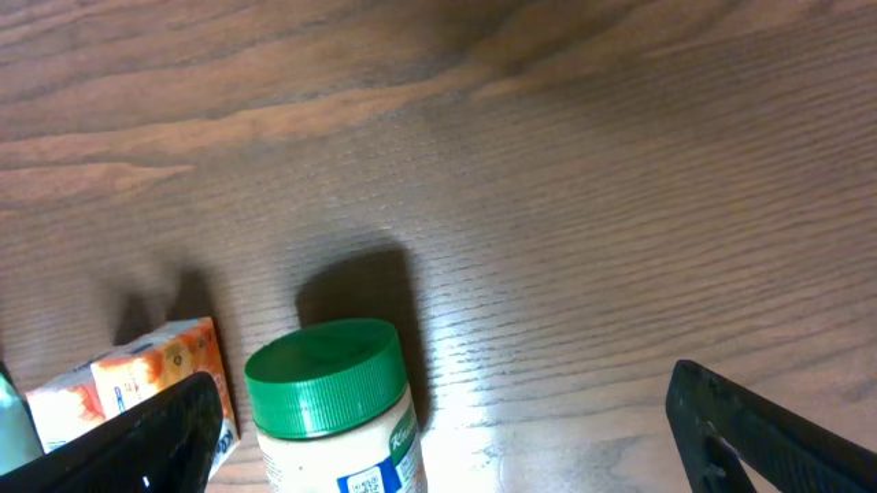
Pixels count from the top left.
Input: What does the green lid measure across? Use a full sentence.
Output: The green lid measures 5.9cm across.
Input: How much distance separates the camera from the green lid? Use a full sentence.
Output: The green lid has a depth from the camera of 16.2cm.
